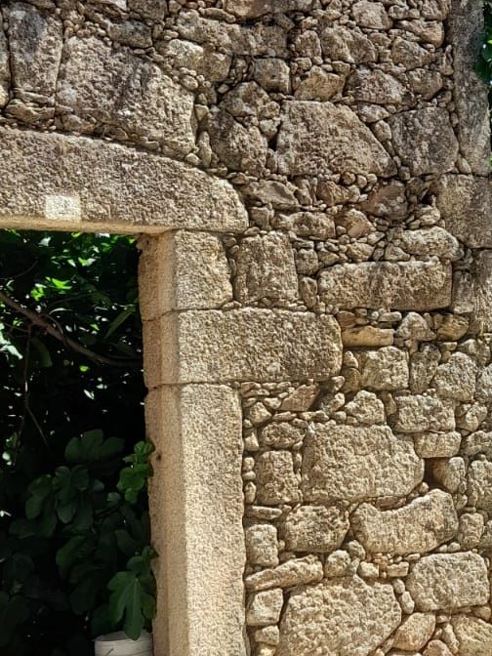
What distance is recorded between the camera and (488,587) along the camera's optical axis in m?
4.87

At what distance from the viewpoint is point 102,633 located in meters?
4.70

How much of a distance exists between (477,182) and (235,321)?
139cm

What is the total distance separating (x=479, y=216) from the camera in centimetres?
502

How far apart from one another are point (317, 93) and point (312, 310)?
912 millimetres

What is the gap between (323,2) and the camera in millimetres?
4751

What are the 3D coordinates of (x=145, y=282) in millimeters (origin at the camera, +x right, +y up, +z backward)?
(-384, 178, -4509)

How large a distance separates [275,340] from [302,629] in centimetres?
112

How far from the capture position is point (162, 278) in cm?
438

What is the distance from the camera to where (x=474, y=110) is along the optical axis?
506cm

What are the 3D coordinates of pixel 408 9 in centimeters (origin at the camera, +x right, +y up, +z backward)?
(72, 141, -497)

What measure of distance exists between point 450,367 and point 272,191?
1104mm

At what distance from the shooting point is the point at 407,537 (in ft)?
15.4

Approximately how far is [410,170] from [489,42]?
79cm

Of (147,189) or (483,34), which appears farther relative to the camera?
(483,34)

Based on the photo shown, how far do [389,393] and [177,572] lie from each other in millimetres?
1142

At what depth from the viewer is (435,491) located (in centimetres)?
478

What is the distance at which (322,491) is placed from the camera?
4515 mm

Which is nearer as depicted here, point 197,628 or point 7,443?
point 197,628

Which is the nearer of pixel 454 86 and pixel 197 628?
pixel 197 628

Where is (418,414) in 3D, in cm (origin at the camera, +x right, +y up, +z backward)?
(73, -36, -477)
